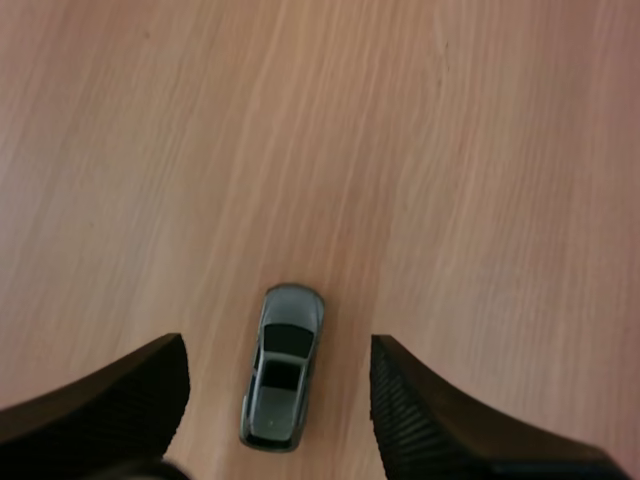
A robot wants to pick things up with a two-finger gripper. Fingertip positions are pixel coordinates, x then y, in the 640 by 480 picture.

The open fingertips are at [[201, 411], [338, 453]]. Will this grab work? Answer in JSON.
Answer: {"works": true}

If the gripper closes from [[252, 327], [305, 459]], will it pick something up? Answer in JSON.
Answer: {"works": false, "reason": "finger_hits_object"}

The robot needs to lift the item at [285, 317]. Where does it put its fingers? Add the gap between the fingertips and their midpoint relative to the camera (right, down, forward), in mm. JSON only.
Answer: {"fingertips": [[230, 351], [339, 371]], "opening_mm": 48, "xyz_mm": [-16, 51, 168]}

